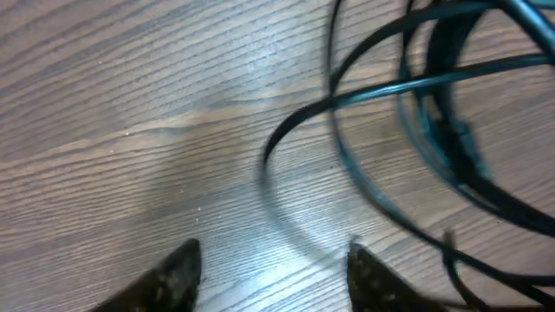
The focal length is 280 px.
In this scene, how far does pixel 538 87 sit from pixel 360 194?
0.207 metres

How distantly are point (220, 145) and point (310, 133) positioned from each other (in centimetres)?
8.0

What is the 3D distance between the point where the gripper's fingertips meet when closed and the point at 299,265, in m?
0.196

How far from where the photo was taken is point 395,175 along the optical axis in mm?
272

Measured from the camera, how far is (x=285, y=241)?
269mm

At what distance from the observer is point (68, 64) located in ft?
0.714

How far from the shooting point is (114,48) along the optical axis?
220 mm

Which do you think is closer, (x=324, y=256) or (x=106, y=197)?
(x=106, y=197)

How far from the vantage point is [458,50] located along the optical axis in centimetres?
25.8

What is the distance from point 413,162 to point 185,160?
0.213 m

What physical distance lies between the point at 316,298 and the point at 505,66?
29.2cm

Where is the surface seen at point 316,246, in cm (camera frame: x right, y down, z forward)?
(3.7, 8.7, 27.4)

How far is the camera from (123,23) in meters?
0.218

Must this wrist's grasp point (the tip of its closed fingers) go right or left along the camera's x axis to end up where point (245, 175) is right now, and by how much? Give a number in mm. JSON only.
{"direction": "left", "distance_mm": 28}

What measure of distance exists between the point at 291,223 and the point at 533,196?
26.3cm

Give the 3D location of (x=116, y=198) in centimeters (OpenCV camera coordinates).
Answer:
(-13.9, 3.6, 24.1)

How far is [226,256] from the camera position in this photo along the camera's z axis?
26.3 cm

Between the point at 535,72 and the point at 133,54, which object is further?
the point at 535,72

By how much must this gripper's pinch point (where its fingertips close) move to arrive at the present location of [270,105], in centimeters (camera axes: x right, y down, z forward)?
(-0.5, -7.8, 14.9)

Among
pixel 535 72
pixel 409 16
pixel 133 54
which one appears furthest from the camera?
pixel 535 72

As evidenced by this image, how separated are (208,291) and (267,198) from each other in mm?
108

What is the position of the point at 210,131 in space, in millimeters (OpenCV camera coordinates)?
(-58, -22, 241)

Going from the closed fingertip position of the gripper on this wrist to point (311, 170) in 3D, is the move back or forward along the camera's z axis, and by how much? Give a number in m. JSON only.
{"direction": "forward", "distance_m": 0.164}

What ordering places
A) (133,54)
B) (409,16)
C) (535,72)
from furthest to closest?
(535,72)
(409,16)
(133,54)

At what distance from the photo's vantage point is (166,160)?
24.0 cm

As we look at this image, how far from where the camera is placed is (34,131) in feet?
0.730
